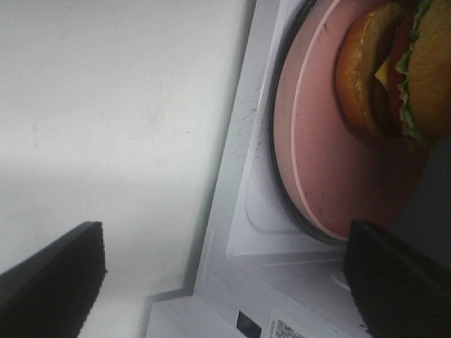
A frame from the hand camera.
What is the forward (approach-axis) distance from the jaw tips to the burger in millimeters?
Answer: 142 mm
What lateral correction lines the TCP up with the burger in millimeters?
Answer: 117 mm right
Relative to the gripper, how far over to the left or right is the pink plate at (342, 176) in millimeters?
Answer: 106 mm right
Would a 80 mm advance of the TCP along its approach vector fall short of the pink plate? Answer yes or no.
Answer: yes
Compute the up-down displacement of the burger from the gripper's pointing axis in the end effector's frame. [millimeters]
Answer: 42 mm up
